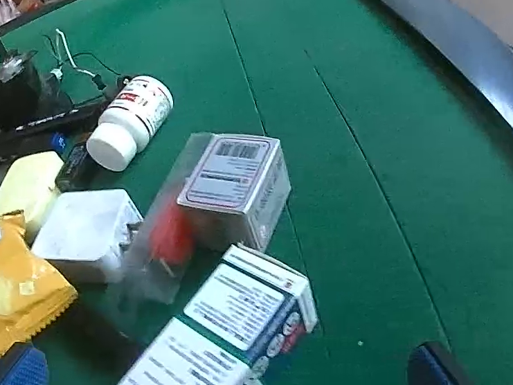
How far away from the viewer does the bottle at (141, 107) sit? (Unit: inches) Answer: 9.9 in.
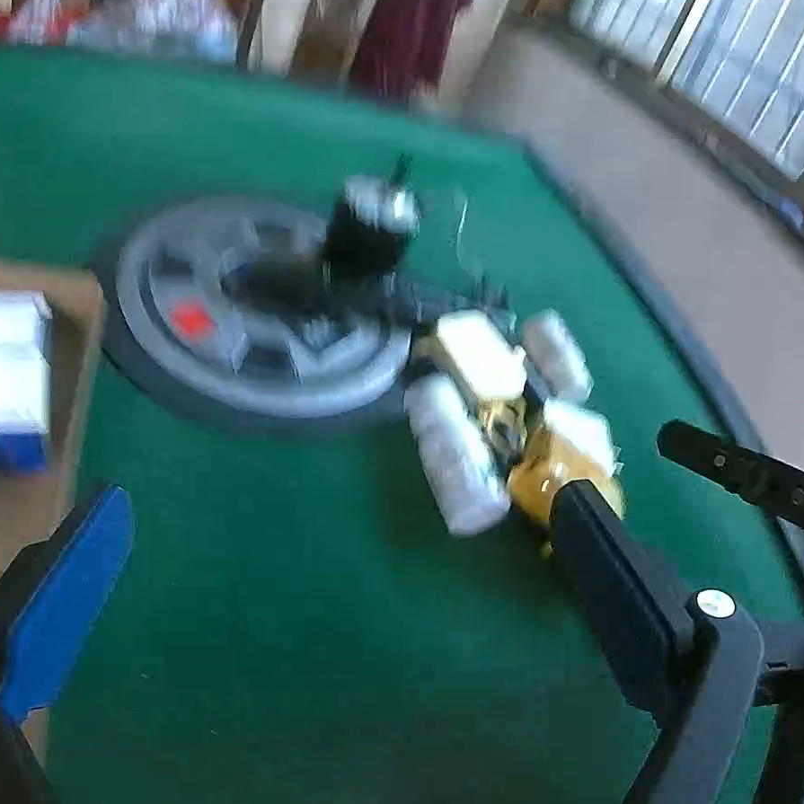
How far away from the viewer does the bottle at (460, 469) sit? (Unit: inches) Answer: 10.2 in.
